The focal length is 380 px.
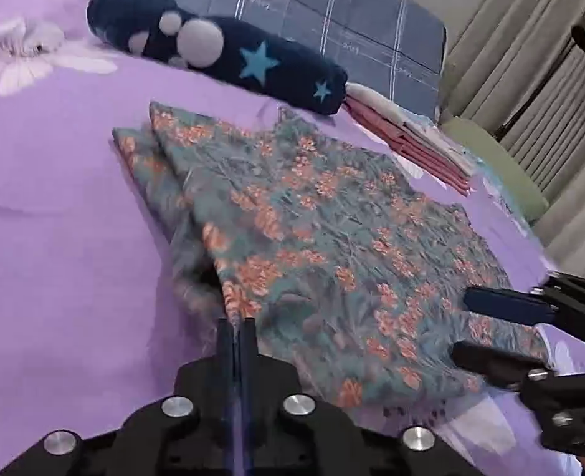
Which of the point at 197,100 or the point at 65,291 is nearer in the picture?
the point at 65,291

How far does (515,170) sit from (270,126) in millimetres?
1196

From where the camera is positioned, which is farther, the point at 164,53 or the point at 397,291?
the point at 164,53

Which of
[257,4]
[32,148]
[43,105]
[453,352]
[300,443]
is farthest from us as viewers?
[257,4]

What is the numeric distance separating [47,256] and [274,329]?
0.384 ft

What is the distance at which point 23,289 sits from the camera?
0.145 meters

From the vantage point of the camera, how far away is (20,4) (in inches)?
14.91

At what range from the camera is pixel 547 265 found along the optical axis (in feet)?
2.109

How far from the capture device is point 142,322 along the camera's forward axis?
0.548 feet

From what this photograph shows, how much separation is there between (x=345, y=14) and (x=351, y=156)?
931 millimetres

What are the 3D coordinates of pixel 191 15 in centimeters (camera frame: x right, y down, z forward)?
(-12.0, -28.4, 42.0)

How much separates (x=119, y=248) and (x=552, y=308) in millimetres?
249

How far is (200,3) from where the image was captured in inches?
32.78

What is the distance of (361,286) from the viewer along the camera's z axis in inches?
9.77

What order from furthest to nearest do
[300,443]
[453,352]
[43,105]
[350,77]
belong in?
[350,77], [43,105], [453,352], [300,443]

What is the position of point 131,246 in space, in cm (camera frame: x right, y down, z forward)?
(-8.7, 0.5, 19.5)

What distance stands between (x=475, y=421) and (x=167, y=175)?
280 mm

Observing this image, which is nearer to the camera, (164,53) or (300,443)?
(300,443)

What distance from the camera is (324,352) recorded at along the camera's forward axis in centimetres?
16.8

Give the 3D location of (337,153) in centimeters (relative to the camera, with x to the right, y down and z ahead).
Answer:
(5.3, -9.7, 43.7)

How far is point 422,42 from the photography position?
1314 mm

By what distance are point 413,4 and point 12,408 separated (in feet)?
5.353

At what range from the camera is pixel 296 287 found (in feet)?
0.593
